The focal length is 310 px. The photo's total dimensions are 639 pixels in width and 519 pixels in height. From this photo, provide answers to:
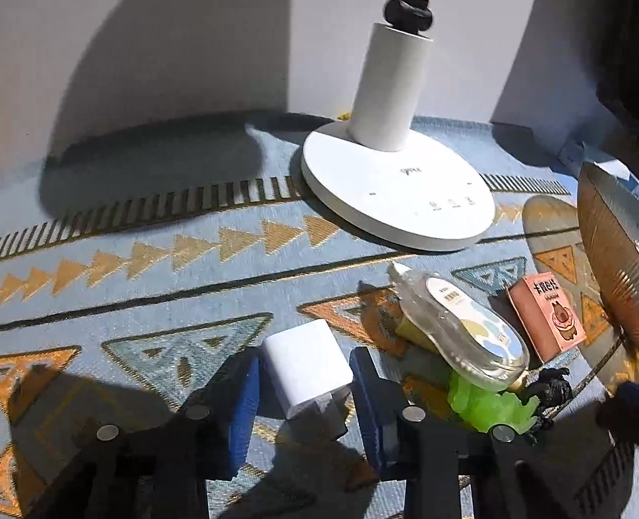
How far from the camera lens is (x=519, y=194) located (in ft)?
0.893

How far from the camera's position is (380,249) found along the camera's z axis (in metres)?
0.182

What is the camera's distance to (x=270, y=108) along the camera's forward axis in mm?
257

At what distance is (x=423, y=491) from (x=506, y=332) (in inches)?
3.72

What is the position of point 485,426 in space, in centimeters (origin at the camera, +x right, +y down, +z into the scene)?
(7.2, 6.9, 10.1)

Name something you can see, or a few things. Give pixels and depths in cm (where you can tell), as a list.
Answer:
- clear plastic bottle (462, 333)
- green toy (486, 402): 10.5 cm
- white charger cube (307, 375): 9.8 cm
- pink box (546, 318): 14.1 cm

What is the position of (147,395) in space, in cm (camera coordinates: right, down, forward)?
(-7.3, 5.7, 10.6)

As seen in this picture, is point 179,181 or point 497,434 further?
point 179,181

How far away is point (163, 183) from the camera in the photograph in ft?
0.636

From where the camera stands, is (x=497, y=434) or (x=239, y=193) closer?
(x=497, y=434)

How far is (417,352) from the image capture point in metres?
0.140

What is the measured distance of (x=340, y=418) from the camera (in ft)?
0.346

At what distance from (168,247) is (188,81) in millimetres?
155

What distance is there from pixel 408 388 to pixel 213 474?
0.096 meters

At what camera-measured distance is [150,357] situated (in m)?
0.117

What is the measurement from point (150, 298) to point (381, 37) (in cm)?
22.0

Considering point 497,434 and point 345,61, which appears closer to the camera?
point 497,434

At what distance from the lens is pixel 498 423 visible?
100 mm
